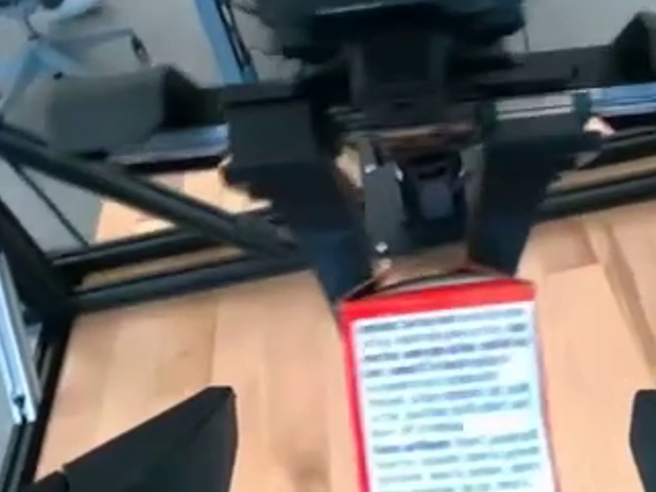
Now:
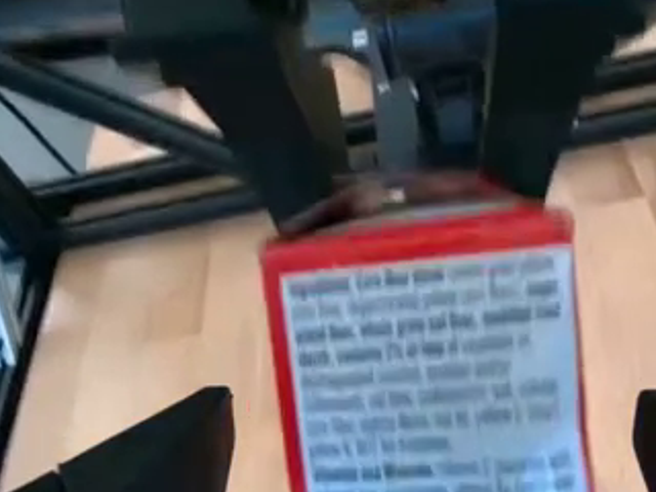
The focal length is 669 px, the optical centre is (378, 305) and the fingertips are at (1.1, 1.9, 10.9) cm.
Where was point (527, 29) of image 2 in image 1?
[502, 165]
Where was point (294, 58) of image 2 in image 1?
[340, 177]
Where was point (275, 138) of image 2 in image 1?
[331, 232]
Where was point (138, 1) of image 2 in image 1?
[240, 144]
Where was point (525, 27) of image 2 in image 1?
[501, 164]
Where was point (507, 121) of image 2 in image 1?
[488, 222]
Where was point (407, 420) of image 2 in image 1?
[435, 412]
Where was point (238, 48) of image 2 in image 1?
[306, 173]
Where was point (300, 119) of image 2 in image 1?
[350, 221]
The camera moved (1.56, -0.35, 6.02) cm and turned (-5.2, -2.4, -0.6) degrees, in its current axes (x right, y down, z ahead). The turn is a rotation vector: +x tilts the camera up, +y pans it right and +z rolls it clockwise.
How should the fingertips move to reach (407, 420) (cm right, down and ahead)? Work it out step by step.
Same point in image 1: (435, 412)
Lens distortion: small
Corrected for the turn = (435, 412) rotated by (5.2, 2.4, 0.6) degrees = (462, 352)
Parallax in y = 352 - 420 = -68 px
Pixels from centre = 352 - 305 = 47 px
Depth = (focal length · move down - pixels from centre · move ahead) / parallax = (669 · (-0.35) - 47 · 6.02) / (-68) = (-234.15 - 282.94) / (-68) = -517.09 / (-68) = 7.6 cm
Right of the camera = (x - centre x) · depth / focal length = (407 - 378) · 7.6 / 669 = 0.3 cm
Down from the camera = (y - centre y) · depth / focal length = (420 - 305) · 7.6 / 669 = 1.3 cm
Offset = (right, down, depth) - fingertips = (0.3, 1.3, 7.6) - (1.1, 1.9, 10.9) = (-0.8, -0.6, -3.3) cm
Between the fingers? maybe
